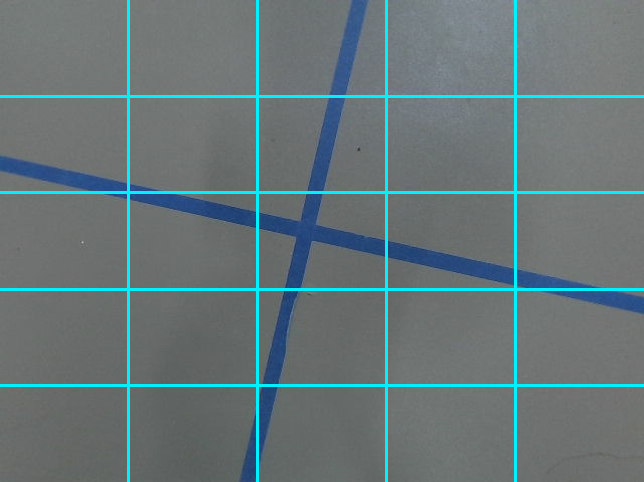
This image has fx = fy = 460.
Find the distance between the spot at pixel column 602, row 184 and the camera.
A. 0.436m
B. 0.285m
B
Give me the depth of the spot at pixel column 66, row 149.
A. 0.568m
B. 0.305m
B
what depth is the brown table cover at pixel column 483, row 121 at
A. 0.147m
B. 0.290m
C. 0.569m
B
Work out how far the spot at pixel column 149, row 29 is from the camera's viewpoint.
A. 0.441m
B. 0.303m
B
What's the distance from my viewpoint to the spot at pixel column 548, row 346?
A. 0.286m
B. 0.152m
A
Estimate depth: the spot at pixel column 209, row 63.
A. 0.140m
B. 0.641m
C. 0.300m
C
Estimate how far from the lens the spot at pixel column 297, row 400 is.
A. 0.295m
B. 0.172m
A
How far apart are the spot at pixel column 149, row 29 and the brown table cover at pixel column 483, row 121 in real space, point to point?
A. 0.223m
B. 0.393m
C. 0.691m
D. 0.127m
A
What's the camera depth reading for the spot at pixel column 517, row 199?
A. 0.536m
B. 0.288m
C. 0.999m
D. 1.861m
B
